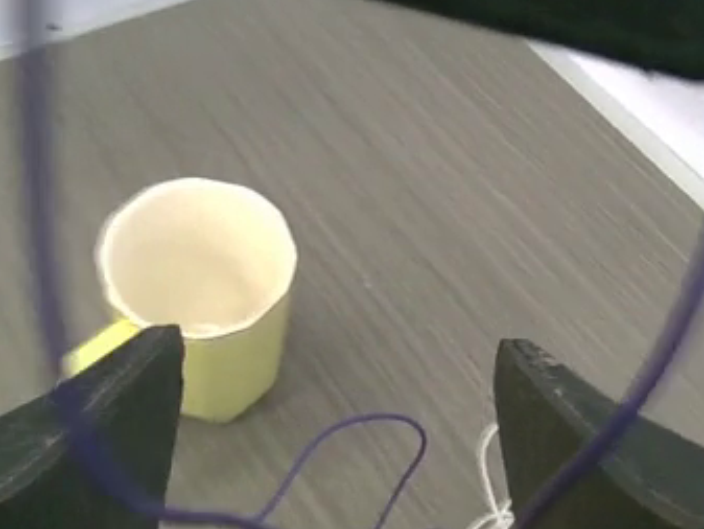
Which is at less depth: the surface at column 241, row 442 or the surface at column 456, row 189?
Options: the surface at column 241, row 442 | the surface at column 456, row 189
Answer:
the surface at column 241, row 442
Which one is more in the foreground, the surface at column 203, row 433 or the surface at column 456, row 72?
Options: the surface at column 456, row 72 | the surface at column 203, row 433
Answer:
the surface at column 203, row 433
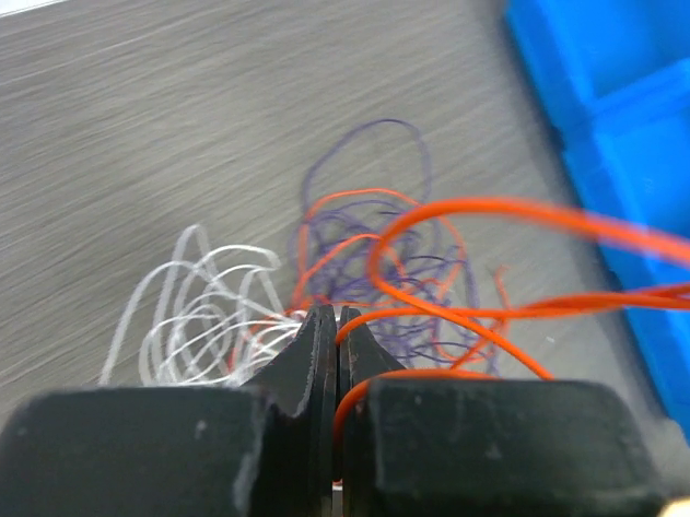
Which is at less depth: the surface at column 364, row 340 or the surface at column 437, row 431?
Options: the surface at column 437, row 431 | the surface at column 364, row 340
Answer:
the surface at column 437, row 431
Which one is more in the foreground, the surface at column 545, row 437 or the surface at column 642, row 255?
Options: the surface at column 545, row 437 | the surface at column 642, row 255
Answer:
the surface at column 545, row 437
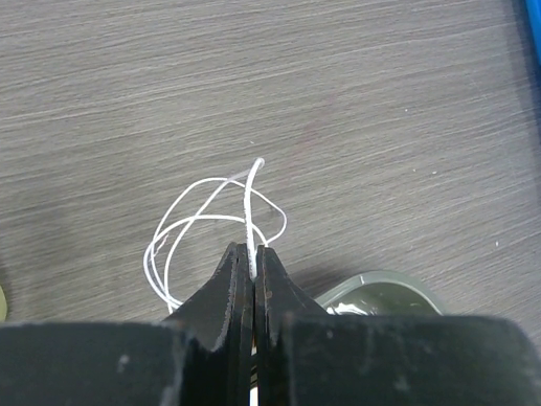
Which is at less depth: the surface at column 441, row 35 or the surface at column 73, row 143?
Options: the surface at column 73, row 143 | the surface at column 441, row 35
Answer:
the surface at column 73, row 143
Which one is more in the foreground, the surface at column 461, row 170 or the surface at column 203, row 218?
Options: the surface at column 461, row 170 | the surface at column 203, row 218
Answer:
the surface at column 203, row 218
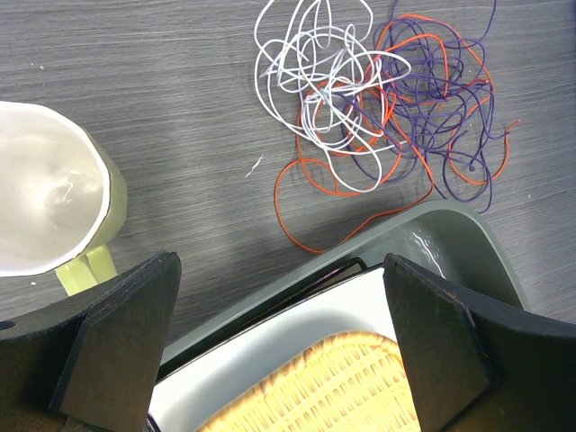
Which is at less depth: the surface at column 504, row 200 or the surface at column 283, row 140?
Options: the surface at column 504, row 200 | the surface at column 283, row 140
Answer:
the surface at column 283, row 140
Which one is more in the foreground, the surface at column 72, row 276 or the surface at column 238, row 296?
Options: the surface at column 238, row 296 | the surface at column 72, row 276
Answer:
the surface at column 72, row 276
